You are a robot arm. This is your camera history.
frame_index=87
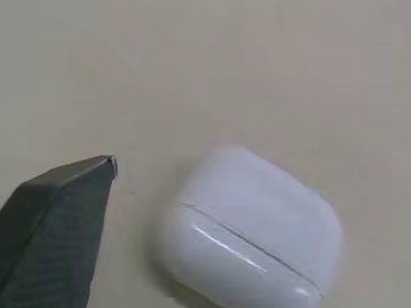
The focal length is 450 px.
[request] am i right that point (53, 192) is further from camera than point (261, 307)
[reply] no
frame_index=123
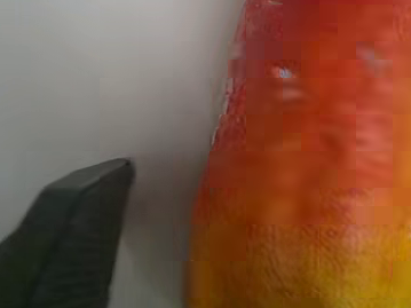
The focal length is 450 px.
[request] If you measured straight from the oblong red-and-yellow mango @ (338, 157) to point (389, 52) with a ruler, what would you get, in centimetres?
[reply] about 1.6 centimeters
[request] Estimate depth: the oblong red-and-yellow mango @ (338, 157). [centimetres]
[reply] about 6.0 centimeters
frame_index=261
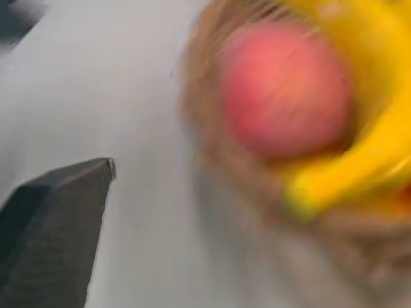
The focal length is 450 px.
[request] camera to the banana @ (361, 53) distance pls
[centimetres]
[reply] about 18.2 centimeters
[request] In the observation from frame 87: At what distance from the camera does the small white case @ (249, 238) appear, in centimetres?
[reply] about 11.6 centimeters
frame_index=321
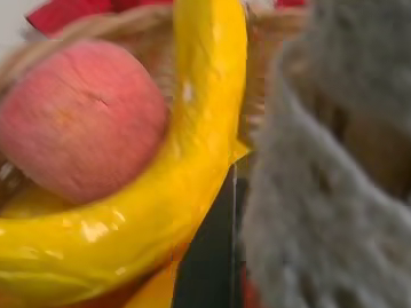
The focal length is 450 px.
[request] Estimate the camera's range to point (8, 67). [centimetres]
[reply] about 17.5 centimeters
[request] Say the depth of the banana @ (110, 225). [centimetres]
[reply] about 12.4 centimeters
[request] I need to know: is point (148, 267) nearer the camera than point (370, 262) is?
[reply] no
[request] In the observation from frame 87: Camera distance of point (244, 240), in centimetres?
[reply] about 11.6 centimeters
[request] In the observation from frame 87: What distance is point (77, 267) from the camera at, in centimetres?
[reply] about 8.0 centimeters
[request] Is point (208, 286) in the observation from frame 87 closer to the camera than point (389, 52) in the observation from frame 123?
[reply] no
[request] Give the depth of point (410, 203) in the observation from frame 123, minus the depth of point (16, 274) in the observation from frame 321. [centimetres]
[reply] -5.2 centimeters
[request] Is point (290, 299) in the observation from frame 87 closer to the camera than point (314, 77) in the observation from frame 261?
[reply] yes
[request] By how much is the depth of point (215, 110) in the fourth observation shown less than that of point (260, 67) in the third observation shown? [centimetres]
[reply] 4.0 centimeters
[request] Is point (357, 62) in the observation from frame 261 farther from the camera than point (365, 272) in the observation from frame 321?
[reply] yes
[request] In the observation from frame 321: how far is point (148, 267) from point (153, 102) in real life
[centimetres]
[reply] about 6.1 centimeters
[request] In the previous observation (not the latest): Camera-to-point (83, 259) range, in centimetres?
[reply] about 8.7 centimeters
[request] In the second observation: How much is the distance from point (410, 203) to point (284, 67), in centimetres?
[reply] about 2.6 centimeters
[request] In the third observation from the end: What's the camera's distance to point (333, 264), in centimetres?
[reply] about 6.0 centimeters
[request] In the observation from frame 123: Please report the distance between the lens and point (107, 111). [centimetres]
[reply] about 10.7 centimeters
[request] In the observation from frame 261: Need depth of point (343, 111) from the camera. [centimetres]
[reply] about 18.6 centimeters
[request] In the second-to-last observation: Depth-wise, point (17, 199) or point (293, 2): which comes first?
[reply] point (17, 199)
